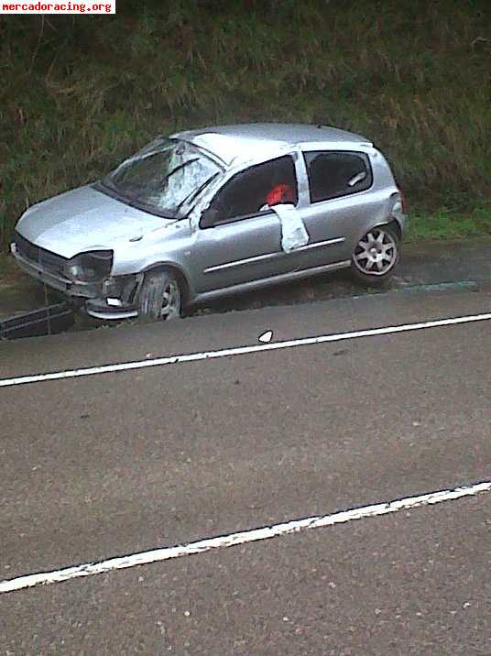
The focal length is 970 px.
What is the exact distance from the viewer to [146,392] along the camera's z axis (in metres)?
7.14

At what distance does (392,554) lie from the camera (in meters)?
4.91

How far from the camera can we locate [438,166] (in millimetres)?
14742

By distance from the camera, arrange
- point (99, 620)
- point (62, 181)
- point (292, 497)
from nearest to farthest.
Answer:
1. point (99, 620)
2. point (292, 497)
3. point (62, 181)

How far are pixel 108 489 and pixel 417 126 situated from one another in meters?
10.6

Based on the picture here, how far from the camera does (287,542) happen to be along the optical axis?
5.01 metres

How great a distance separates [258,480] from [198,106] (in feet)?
29.6

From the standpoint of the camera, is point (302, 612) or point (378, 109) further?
point (378, 109)

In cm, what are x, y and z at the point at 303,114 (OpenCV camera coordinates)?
(85, -314, 1420)

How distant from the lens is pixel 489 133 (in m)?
15.4

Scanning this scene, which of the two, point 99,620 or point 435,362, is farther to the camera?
point 435,362

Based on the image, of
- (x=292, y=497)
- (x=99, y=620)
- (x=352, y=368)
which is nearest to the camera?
(x=99, y=620)

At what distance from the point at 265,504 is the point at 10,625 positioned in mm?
1638

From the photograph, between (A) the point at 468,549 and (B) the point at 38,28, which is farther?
(B) the point at 38,28

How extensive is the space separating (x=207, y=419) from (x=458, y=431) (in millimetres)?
1689

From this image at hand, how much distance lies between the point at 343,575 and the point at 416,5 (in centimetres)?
1337

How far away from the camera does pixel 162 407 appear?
22.4 ft

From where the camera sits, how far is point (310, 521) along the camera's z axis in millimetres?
5230

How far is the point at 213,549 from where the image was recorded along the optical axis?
4.92 meters

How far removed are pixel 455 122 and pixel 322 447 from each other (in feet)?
33.5

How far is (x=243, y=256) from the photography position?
9539mm

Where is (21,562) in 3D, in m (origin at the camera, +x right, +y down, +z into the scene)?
(-1.11, 1.16, 4.79)

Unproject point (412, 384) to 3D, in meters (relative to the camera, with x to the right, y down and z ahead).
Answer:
(1.28, 0.43, 7.39)
